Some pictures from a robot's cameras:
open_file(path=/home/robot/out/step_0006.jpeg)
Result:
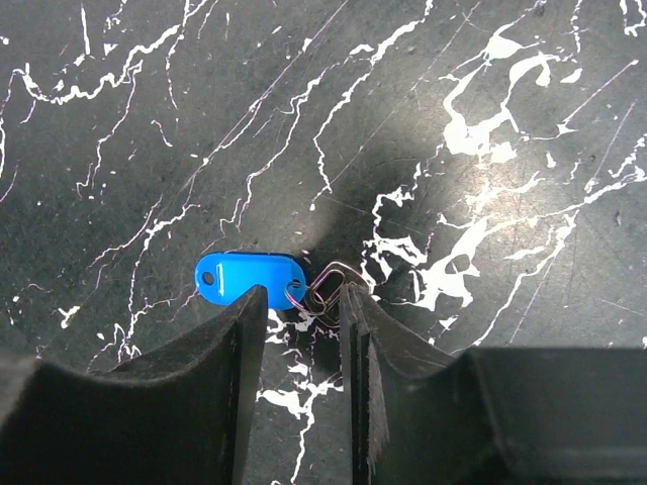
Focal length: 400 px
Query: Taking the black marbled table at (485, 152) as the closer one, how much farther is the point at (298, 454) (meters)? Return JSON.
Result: {"answer_m": 0.039}
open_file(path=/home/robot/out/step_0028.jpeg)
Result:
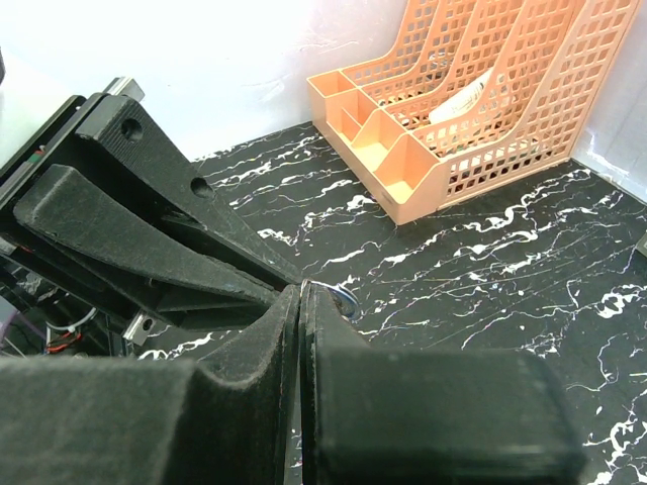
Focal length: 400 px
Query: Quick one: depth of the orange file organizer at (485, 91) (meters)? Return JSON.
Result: {"answer_m": 0.568}
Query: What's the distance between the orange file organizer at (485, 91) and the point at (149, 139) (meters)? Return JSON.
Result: {"answer_m": 0.549}
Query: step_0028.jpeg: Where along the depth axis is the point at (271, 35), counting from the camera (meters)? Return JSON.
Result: {"answer_m": 0.673}
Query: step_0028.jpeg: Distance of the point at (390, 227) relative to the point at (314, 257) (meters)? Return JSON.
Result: {"answer_m": 0.117}
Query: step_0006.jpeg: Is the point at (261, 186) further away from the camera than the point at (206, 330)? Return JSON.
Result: {"answer": true}
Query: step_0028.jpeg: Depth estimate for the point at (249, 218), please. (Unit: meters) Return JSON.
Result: {"answer_m": 0.606}
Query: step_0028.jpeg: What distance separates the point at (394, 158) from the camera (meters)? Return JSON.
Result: {"answer_m": 0.585}
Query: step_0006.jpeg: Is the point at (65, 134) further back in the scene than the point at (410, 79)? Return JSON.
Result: {"answer": true}
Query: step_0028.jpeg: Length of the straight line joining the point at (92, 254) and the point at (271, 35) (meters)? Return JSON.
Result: {"answer_m": 0.652}
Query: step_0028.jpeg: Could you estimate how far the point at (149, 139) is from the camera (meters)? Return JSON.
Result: {"answer_m": 0.144}
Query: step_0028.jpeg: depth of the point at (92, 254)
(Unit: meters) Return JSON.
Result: {"answer_m": 0.131}
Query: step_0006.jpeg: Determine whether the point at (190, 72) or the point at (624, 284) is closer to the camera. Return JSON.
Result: {"answer": "point at (624, 284)"}
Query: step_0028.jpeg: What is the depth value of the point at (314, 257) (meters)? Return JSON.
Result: {"answer_m": 0.542}
